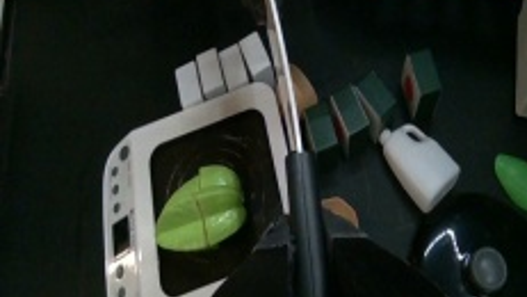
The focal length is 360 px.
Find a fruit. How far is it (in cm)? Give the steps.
Location: (201, 206)
Edges: (177, 190), (225, 238)
Span in pixels = sqrt((225 - 177)**2 + (238 - 190)**2) = 68 px
Real span ~ 5.0 cm
Depth = focal length * real span / span in pixels = 360 * 5.0 / 68 = 26.5 cm
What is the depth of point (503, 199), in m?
0.320
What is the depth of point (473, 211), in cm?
30.8
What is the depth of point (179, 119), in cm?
34.9
